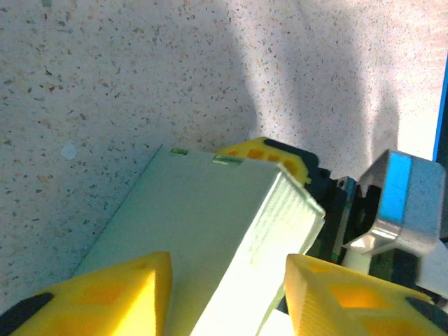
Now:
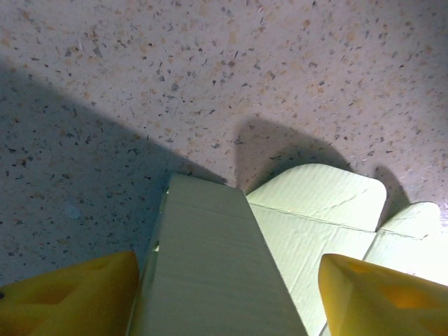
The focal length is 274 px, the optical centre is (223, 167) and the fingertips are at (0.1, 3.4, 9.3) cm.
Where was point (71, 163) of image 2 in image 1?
[93, 107]
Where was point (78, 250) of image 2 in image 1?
[52, 193]
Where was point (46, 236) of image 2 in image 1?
[27, 168]
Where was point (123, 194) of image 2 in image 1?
[121, 152]
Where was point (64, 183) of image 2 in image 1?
[77, 122]
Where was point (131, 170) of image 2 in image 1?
[137, 134]
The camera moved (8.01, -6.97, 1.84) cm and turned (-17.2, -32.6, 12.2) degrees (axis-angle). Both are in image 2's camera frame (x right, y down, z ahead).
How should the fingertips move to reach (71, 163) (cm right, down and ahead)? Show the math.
In image 1: (93, 107)
Lens distortion: small
Corrected for the turn = (93, 107) rotated by (17.2, 32.6, -12.2) degrees = (235, 36)
Disparity in x = 235 − 71 = 164 px
Pixels from centre = 235 − 223 = 12 px
Depth = (focal length × move right − pixels from centre × move ahead) ÷ disparity = (274 × 8.01 − 12 × 1.84) ÷ 164 = (2194.74 − 22.08) ÷ 164 = 2172.66 ÷ 164 = 13.2 cm
Right of the camera ≈ -7.5 cm
Down from the camera ≈ -0.2 cm
From the fingertips = (right, down, depth) − fingertips = (-7.5, -0.2, 13.2) − (0.1, 3.4, 9.3) = (-7.6, -3.6, 3.9) cm
Is that point where the fingertips would close? no
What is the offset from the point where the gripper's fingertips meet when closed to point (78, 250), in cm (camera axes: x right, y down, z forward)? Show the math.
In image 1: (52, 193)
Lens distortion: small
Corrected for the turn = (52, 193) rotated by (17.2, 32.6, -12.2) degrees = (225, 126)
Disparity in x = 225 − 78 = 147 px
Pixels from centre = 225 − 223 = 2 px
Depth = (focal length × move right − pixels from centre × move ahead) ÷ disparity = (274 × 8.01 − 2 × 1.84) ÷ 147 = (2194.74 − 3.68) ÷ 147 = 2191.06 ÷ 147 = 14.9 cm
Right of the camera = (x − centre x) × depth ÷ focal length = (78 − 223) × 14.9 ÷ 274 = -7.9 cm
Down from the camera = (y − centre y) × depth ÷ focal length = (250 − 167) × 14.9 ÷ 274 = 4.5 cm
From the fingertips = (right, down, depth) − fingertips = (-7.9, 4.5, 14.9) − (0.1, 3.4, 9.3) = (-8.0, 1.1, 5.6) cm
Is that point where the fingertips would close? no
